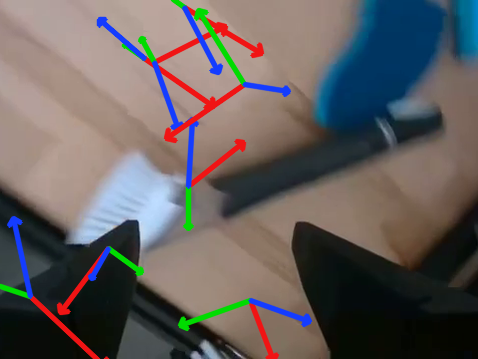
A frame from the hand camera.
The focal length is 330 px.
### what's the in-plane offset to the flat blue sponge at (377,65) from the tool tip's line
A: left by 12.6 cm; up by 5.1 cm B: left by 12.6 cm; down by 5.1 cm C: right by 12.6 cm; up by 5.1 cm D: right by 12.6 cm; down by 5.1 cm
C

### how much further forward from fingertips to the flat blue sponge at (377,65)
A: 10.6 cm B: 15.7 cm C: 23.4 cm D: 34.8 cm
B

